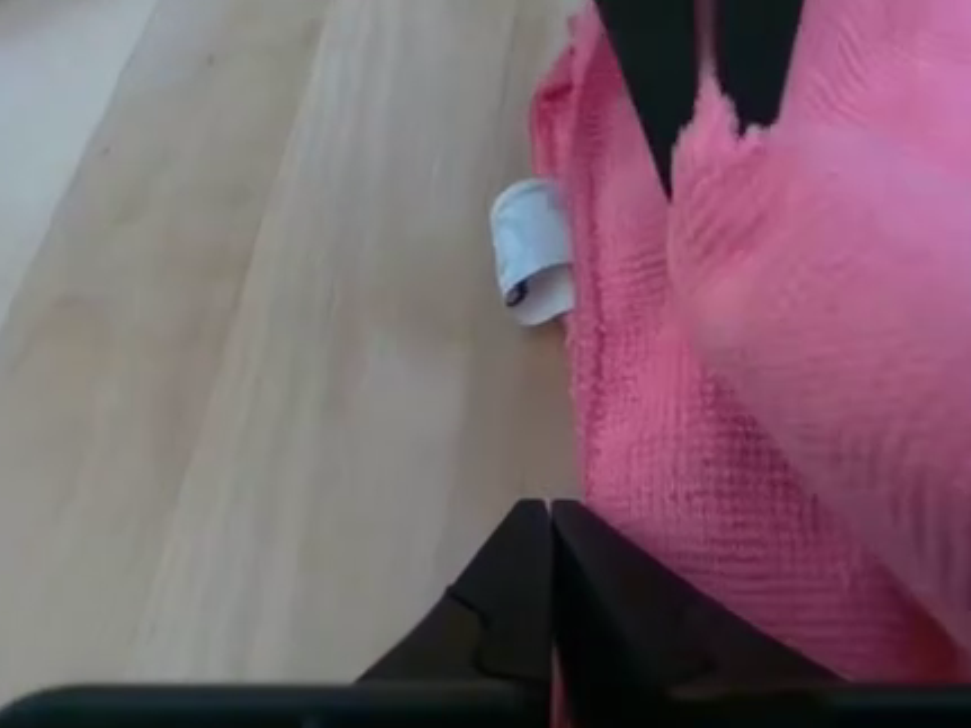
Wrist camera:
(1) Please estimate the real-world length of the white tag, taking its longest visible dimension.
A. 5.8 cm B. 2.6 cm
Solution: B
(2) What's the white tag's width?
A. 2.7 cm B. 1.4 cm
Solution: B
(3) depth of the pink towel
A. 13.2 cm B. 7.4 cm
Solution: B
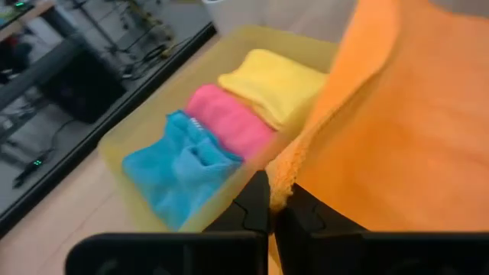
(4) What's the blue towel at (179,170)'s width?
A. 39.9 cm B. 19.7 cm C. 4.8 cm D. 9.7 cm
Solution: D
(5) depth of the yellow plastic tray
A. 34.2 cm B. 69.0 cm C. 16.9 cm
Solution: A
